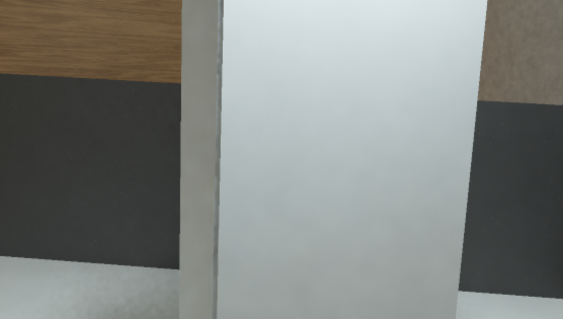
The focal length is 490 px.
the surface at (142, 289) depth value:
1.07 m
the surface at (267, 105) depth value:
0.37 m
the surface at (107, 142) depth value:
1.14 m
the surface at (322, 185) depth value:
0.40 m
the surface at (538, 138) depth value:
1.00 m
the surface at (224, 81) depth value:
0.36 m
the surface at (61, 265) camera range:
1.18 m
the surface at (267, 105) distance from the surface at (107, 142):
0.85 m
